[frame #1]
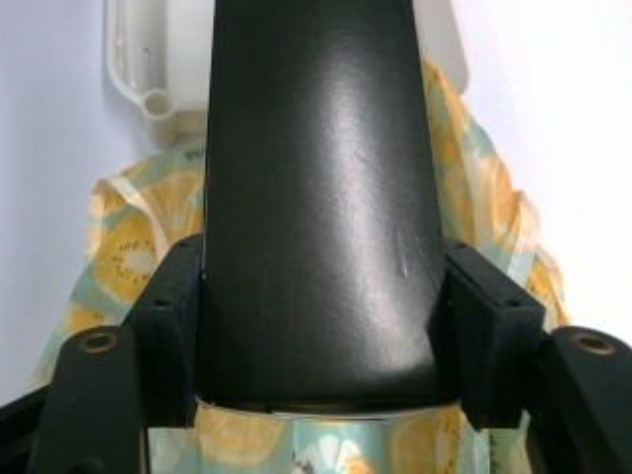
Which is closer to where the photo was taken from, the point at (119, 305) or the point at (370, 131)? point at (370, 131)
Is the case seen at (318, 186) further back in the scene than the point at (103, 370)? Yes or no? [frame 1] yes
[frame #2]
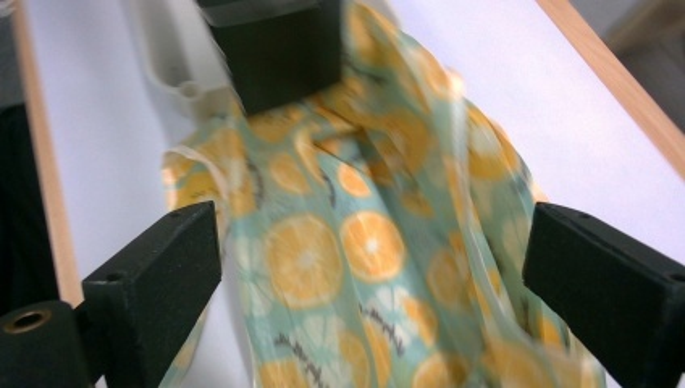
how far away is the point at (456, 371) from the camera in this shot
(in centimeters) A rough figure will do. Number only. 23
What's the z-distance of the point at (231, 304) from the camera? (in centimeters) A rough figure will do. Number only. 23
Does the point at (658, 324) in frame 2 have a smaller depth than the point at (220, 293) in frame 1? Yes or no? yes
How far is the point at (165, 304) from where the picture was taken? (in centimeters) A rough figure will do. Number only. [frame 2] 7
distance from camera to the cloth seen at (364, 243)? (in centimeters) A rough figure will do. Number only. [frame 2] 26
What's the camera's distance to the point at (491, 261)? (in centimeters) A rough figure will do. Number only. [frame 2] 20
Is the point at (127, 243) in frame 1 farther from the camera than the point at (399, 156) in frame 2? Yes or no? no
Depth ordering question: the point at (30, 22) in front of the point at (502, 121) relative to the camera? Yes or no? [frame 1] yes
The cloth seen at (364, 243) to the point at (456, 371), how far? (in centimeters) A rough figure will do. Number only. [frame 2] 10
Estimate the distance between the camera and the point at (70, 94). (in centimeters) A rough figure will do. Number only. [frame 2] 27
